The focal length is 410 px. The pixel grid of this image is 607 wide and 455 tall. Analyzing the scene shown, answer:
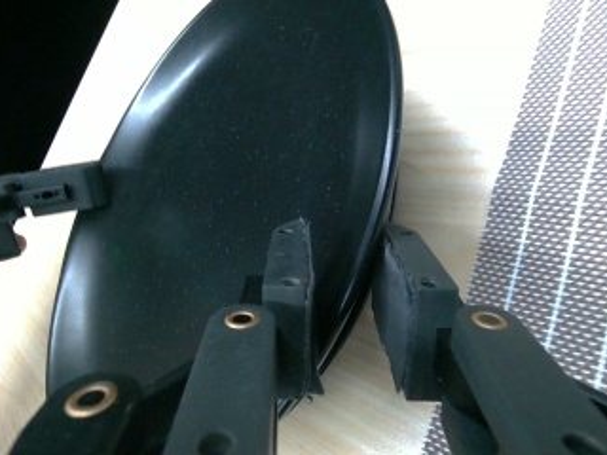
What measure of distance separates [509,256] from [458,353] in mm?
72

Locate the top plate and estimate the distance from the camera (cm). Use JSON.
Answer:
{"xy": [238, 162], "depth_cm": 20.2}

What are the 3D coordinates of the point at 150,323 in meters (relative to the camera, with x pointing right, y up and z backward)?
(-0.074, -0.046, -0.199)

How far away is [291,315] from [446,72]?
0.133 metres

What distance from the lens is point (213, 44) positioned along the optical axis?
23.0 cm

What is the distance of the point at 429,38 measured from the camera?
176 millimetres

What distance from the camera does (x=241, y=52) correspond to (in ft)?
0.704

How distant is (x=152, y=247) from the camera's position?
22.0 cm

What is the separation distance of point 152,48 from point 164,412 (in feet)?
1.241

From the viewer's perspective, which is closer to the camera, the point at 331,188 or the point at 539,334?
the point at 539,334

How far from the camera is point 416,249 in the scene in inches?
3.43

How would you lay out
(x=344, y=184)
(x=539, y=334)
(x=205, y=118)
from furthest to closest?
(x=205, y=118) → (x=344, y=184) → (x=539, y=334)

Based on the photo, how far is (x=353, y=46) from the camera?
153mm

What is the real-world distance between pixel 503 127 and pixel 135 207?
19.3 centimetres

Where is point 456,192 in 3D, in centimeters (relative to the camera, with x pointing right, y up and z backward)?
(5.4, 1.3, -14.6)

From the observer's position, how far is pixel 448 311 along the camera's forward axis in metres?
0.073

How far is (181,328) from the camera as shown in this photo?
7.33 inches

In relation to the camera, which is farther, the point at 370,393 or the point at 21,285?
the point at 21,285

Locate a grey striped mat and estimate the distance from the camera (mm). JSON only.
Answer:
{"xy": [606, 190], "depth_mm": 117}
